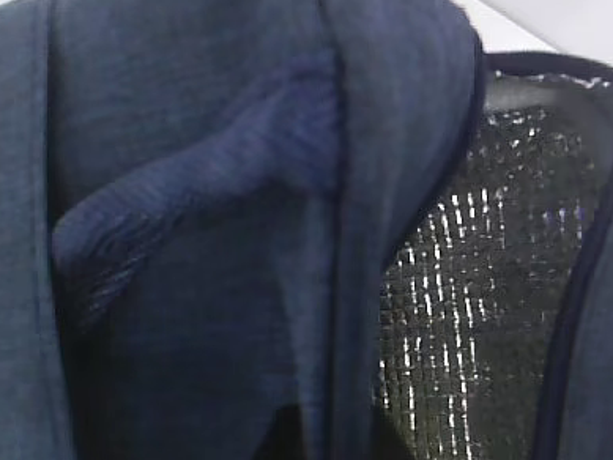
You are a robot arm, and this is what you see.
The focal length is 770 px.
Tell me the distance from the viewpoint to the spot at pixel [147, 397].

4.6 inches

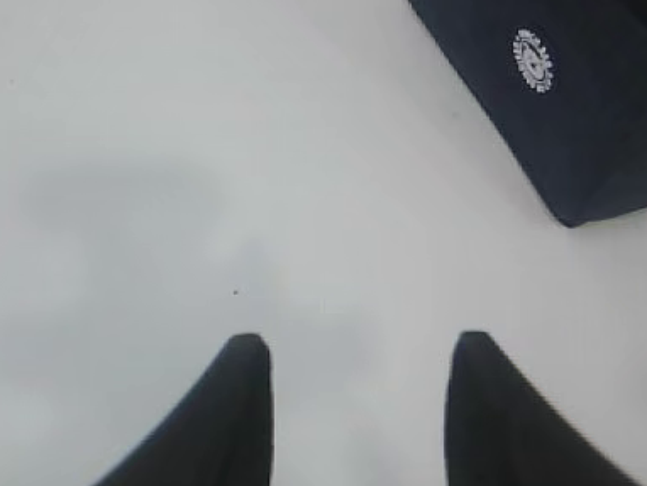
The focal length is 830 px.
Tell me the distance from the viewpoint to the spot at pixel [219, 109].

15.7 inches

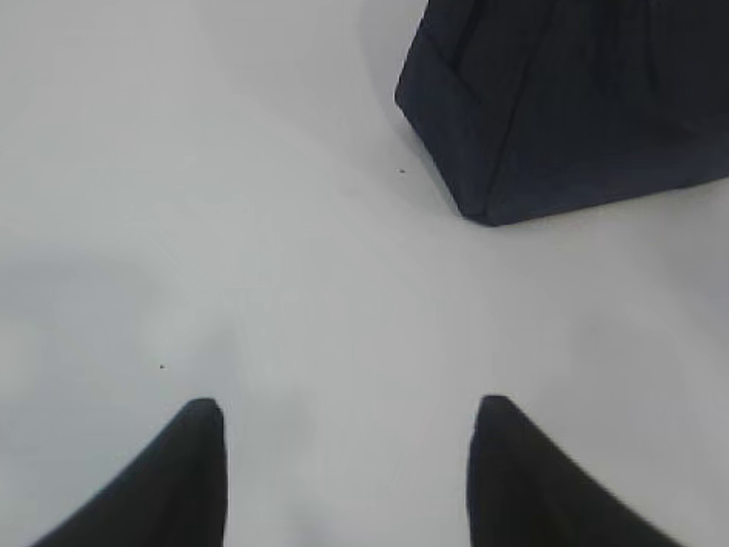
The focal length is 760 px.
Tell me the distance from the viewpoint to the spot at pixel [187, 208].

17.9 inches

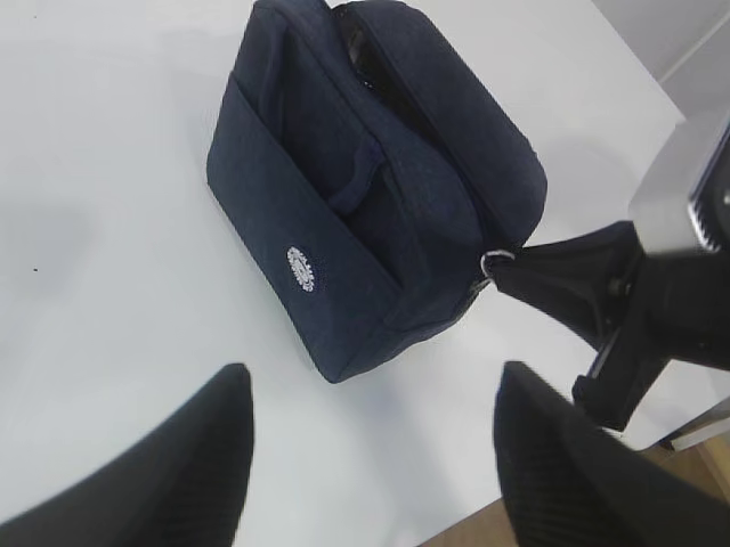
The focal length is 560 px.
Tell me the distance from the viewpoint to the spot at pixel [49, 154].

17.2 inches

